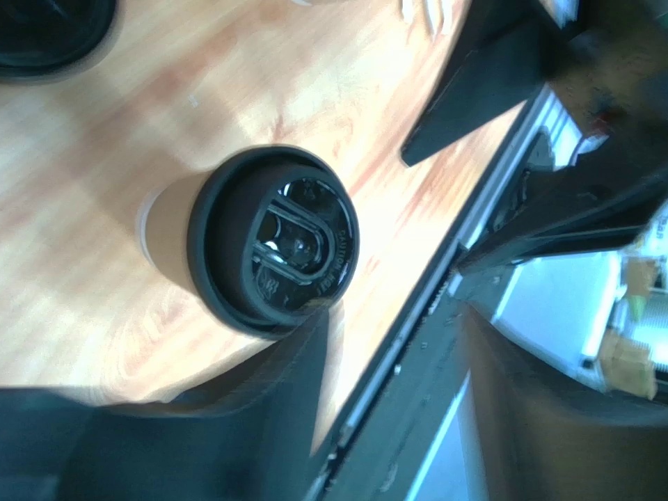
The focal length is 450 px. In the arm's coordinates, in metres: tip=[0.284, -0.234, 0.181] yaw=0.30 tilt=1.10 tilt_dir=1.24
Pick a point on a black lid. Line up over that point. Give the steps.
Black lid: pixel (17, 39)
Spot straight below the gripper: (277, 290)
Offset right in the picture ≈ -0.071 m
Offset up in the picture ≈ 0.102 m
Picture right, in the arm's axes = (cos(yaw), sin(yaw)) = (cos(0.30), sin(0.30)) = (0.955, 0.296)
Picture up, in the arm's axes = (-sin(yaw), cos(yaw)) = (-0.296, 0.955)
Move = offset right × picture right + offset up × picture up = -0.071 × (0.955, 0.296) + 0.102 × (-0.296, 0.955) = (-0.098, 0.076) m
Goal = tip + move = (0.284, -0.234) + (-0.098, 0.076) = (0.186, -0.158) m
Length of the move = √((-0.098)² + 0.076²) = 0.124 m
Lined up before moving (within 0.02 m)? 0.124 ≥ 0.02, so no
